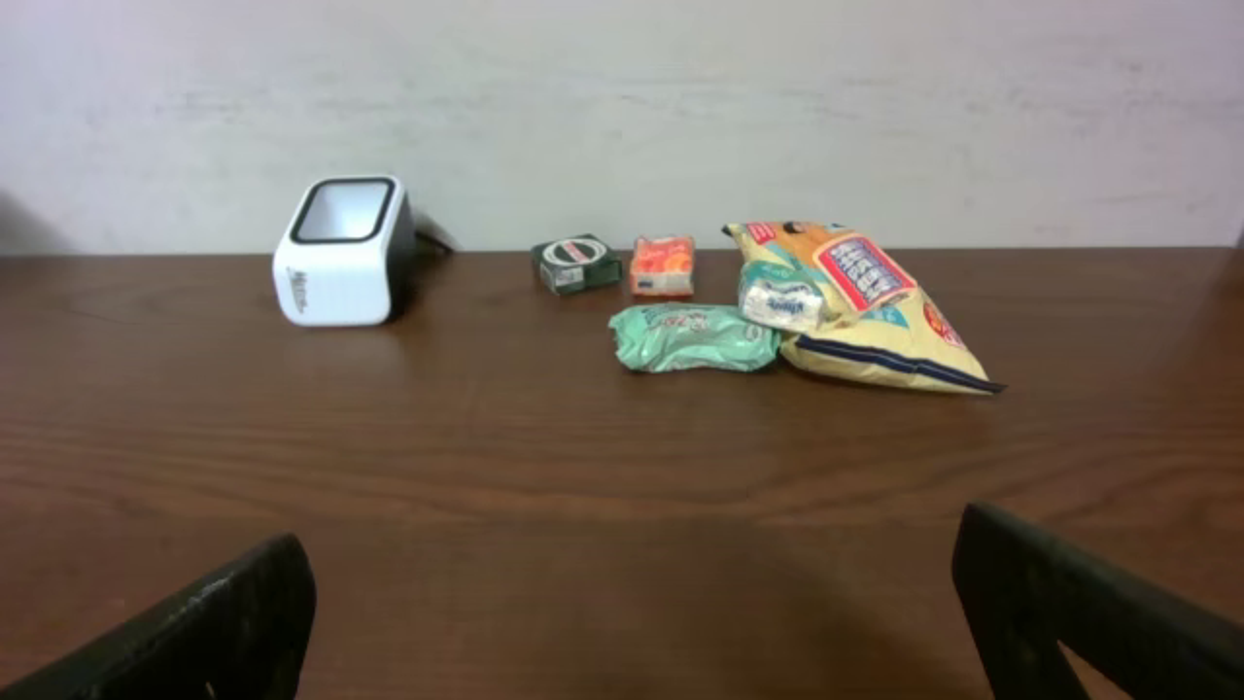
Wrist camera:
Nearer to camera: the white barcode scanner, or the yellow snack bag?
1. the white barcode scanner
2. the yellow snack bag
2. the yellow snack bag
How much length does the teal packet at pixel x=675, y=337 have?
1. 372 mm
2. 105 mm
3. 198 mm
2. 105 mm
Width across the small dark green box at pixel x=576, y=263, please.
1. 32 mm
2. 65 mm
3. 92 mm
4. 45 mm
2. 65 mm
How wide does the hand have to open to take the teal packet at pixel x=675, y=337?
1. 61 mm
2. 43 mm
2. 43 mm
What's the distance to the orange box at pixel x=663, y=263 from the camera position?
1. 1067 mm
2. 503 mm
2. 503 mm
